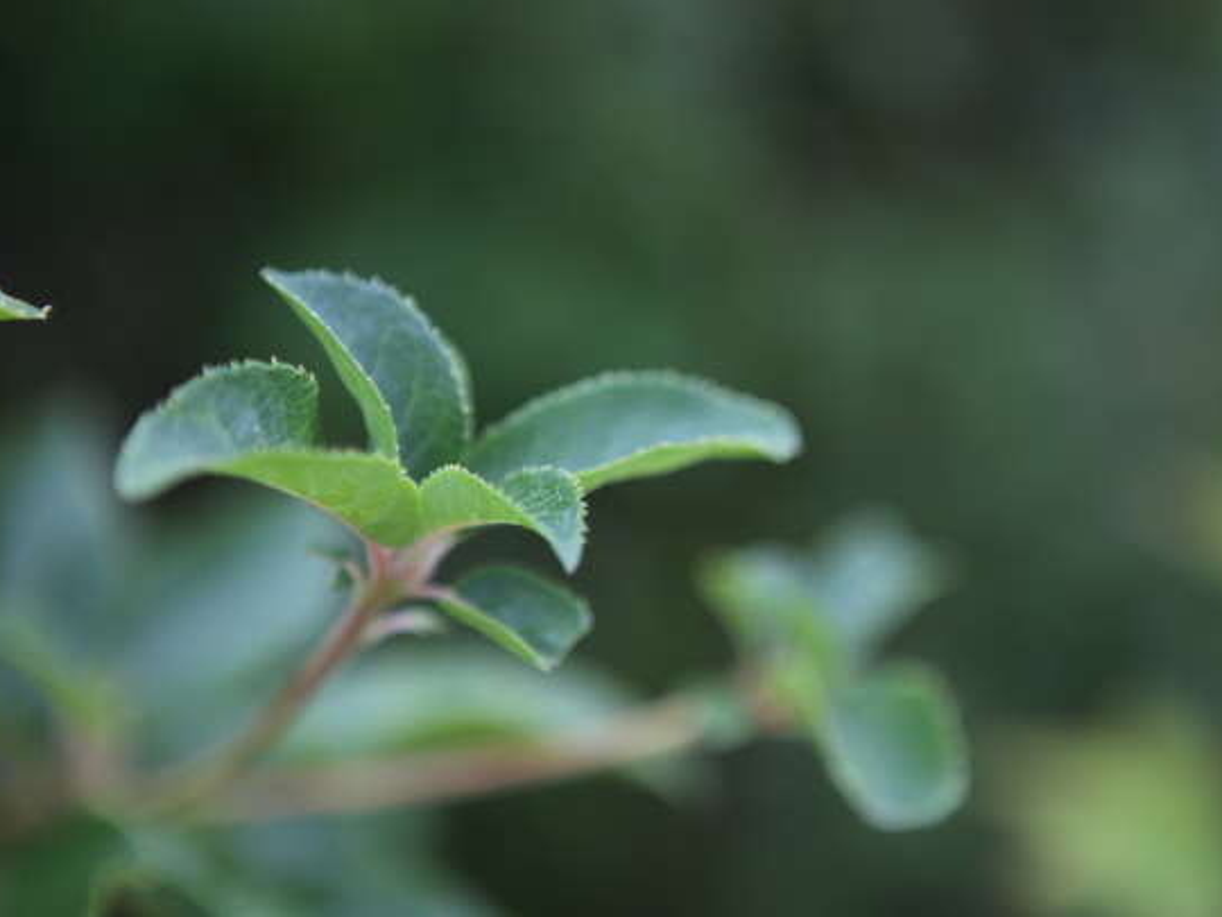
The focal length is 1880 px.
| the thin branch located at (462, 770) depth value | 0.184 m. |
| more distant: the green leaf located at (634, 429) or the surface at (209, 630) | The surface at (209, 630). |
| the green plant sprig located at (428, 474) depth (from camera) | 0.133 m. |
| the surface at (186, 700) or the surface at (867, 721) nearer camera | The surface at (867, 721). |
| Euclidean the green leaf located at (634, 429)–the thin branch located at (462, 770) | 0.063 m. |
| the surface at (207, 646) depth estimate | 0.207 m. |
